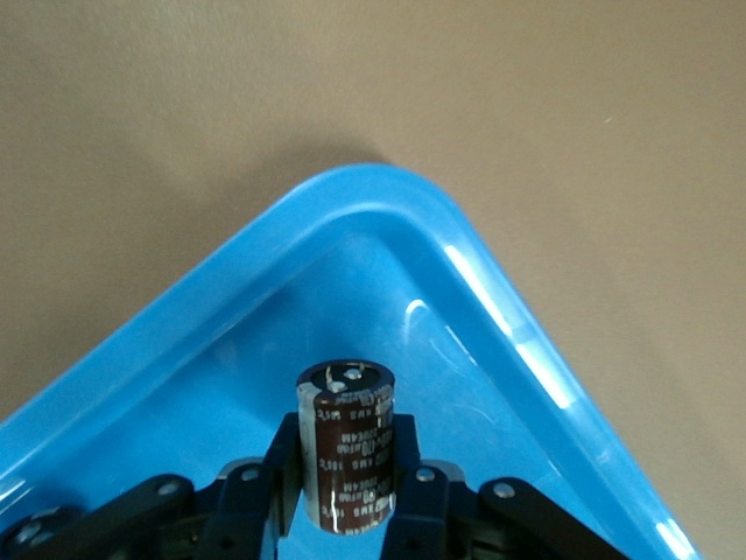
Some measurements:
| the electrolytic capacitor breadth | 2.7 cm |
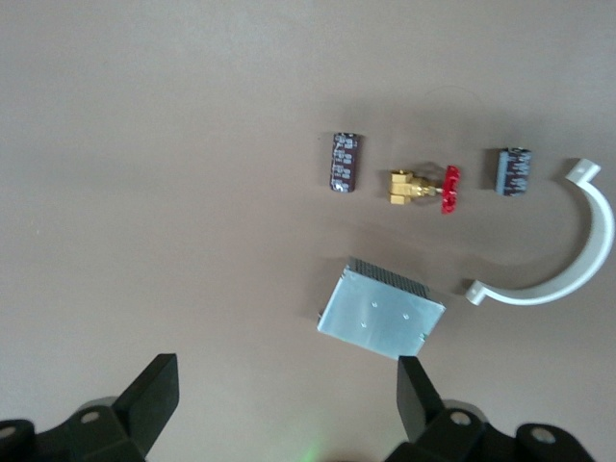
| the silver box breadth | 13.0 cm |
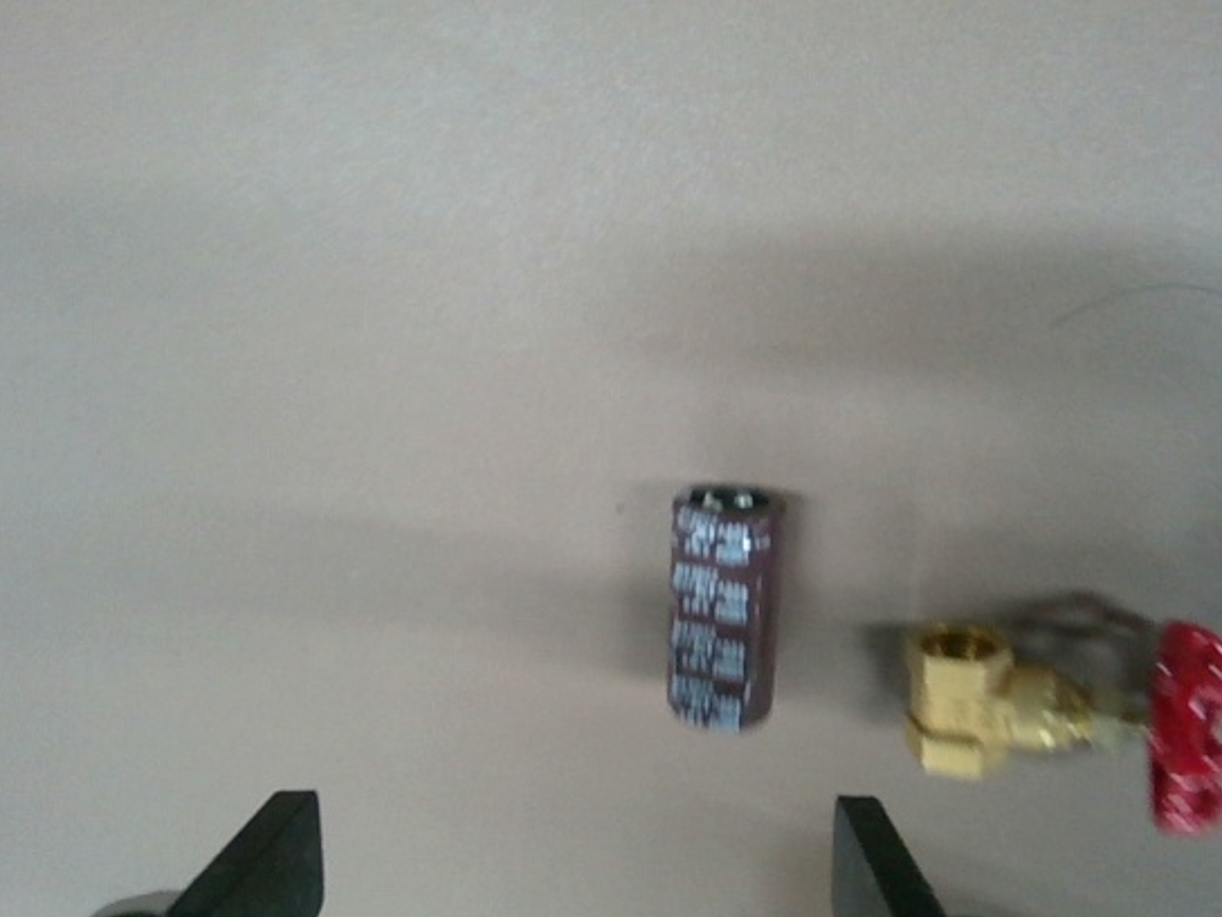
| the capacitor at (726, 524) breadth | 2.7 cm |
